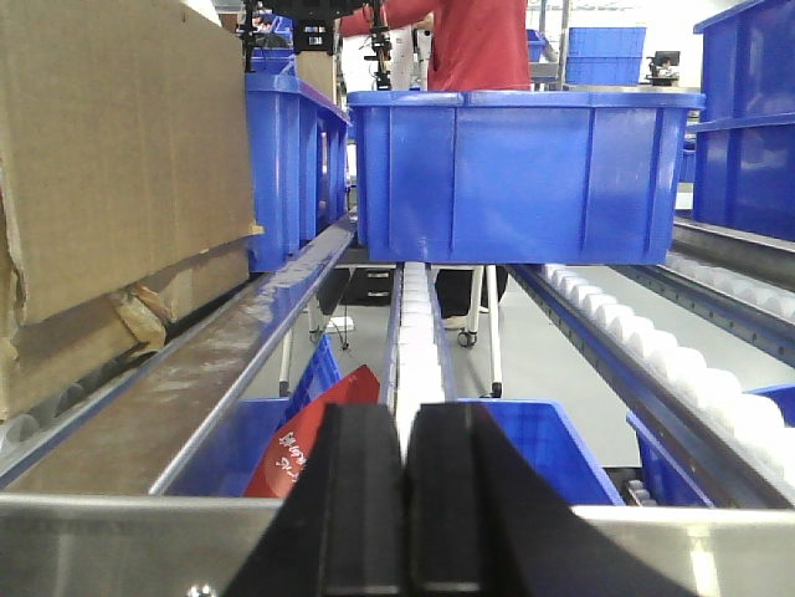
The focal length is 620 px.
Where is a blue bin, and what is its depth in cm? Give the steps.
Location: (478, 177)
Edge pixels: (358, 177), (678, 177)
Span in the image = 678 - 358 = 320 px
True span ~ 32.4 cm
Depth = focal length * true span / span in the image = 620 * 32.4 / 320 = 62.8 cm
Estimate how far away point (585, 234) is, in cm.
64.6
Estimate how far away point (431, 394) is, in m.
0.283
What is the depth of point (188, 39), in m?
0.380
